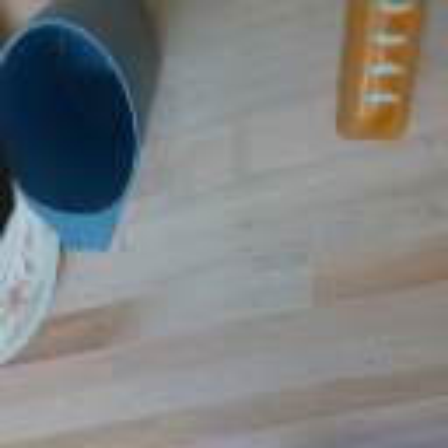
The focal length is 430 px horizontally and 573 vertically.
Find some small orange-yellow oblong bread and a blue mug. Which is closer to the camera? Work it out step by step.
Small orange-yellow oblong bread: pixel (383, 36), depth: about 30.3 cm
Blue mug: pixel (78, 82), depth: about 33.6 cm
Depths: 30.3 < 33.6
Closer: small orange-yellow oblong bread
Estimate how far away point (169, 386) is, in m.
0.413
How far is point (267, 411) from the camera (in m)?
0.430
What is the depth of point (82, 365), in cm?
40.7
